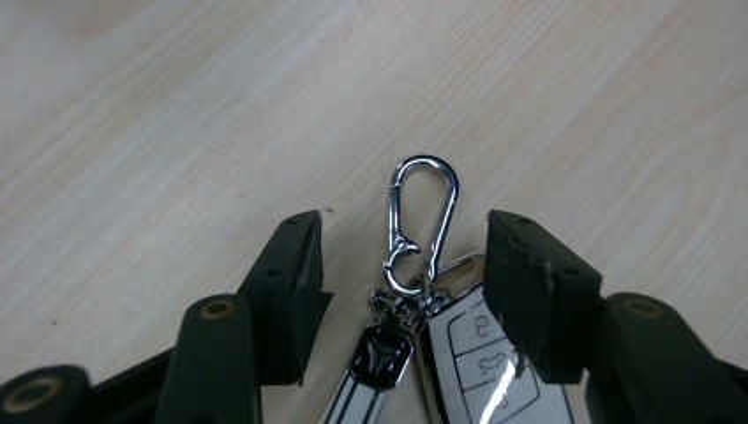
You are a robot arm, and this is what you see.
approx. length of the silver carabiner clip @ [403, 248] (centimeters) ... 4.6
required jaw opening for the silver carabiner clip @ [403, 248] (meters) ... 0.018
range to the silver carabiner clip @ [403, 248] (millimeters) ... 121
